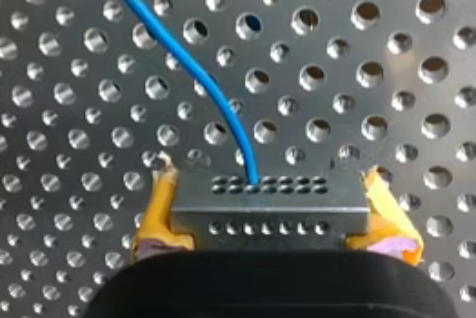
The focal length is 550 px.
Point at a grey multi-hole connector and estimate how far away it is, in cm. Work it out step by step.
Location: (293, 213)
Endpoints: (173, 209), (367, 211)
Size in pixels = sqrt((367 - 173)^2 + (211 - 209)^2) = 194 px
True size ≈ 4.0 cm
Distance from the camera = focal length * true size / size in pixels = 550 * 4.0 / 194 = 11.3 cm
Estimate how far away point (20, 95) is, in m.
0.227
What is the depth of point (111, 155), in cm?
22.6
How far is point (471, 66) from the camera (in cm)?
17.7
